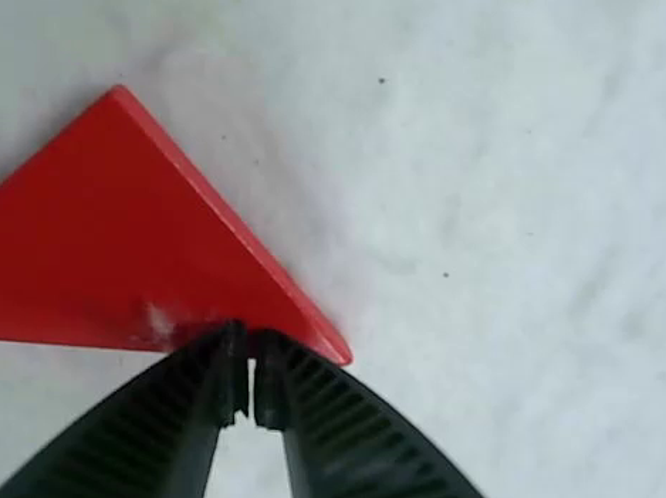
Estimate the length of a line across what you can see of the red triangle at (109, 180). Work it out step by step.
True span ≈ 4.8 cm
Edge pixels: (98, 346), (116, 87)
Span in pixels = sqrt((116 - 98)^2 + (346 - 87)^2) = 260 px
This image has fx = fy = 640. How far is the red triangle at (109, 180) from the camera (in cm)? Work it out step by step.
Distance from the camera = focal length * true span / span in pixels = 640 * 4.8 / 260 = 11.8 cm
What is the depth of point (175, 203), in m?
0.11
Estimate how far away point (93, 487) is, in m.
0.08
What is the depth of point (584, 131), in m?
0.12
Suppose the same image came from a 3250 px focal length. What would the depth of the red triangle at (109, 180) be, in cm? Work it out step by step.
Distance from the camera = focal length * true span / span in pixels = 3250 * 4.8 / 260 = 60.0 cm
